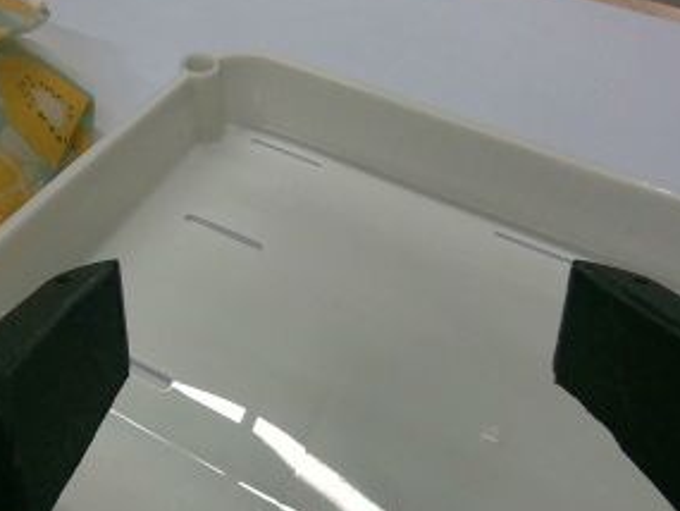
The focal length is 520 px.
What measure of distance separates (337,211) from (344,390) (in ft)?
0.254

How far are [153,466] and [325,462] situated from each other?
1.96 inches

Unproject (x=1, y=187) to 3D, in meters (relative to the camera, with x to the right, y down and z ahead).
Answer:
(-0.107, -0.022, 0.155)

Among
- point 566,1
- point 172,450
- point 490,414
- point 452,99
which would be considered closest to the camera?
point 172,450

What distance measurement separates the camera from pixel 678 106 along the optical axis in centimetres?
30.1

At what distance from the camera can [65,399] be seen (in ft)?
0.235

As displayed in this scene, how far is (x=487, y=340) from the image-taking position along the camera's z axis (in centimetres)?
18.8

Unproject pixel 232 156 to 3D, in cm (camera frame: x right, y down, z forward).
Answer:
(-4.8, -4.4, 22.6)

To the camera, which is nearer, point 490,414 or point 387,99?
point 490,414

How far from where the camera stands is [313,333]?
7.05 inches

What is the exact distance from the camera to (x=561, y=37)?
33.5 centimetres

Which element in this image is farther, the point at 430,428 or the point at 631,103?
the point at 631,103

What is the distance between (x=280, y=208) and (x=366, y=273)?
0.147 feet

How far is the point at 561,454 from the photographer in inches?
6.54

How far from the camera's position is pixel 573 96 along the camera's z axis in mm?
295

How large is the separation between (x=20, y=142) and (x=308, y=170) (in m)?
0.112

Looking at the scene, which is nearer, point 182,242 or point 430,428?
point 430,428

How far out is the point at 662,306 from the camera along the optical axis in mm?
81

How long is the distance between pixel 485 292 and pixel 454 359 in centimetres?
3.3

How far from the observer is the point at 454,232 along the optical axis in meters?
0.216

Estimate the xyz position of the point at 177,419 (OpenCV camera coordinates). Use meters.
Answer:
(-0.049, 0.050, 0.154)

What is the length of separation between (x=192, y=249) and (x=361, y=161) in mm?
83

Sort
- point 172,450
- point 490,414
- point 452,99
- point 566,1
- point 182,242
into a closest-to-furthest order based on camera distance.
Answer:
point 172,450 → point 490,414 → point 182,242 → point 452,99 → point 566,1
